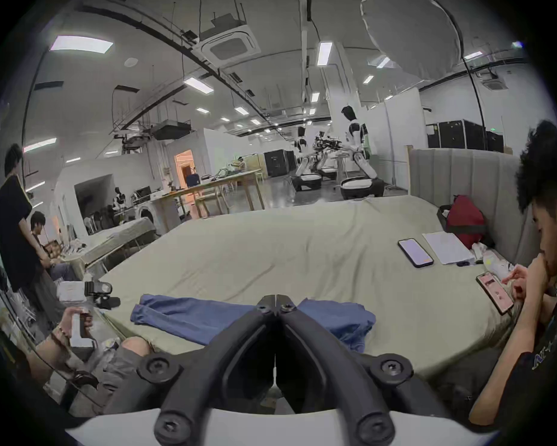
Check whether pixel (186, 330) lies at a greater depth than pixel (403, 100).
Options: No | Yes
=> No
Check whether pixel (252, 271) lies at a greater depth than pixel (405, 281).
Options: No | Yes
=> Yes
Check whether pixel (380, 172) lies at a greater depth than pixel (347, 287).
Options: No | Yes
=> Yes
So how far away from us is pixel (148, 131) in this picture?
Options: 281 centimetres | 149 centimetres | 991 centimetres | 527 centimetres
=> 527 centimetres
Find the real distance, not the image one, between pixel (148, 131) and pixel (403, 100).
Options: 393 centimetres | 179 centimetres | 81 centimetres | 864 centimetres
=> 864 centimetres
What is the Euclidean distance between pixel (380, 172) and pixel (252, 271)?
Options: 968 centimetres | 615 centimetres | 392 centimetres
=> 392 centimetres
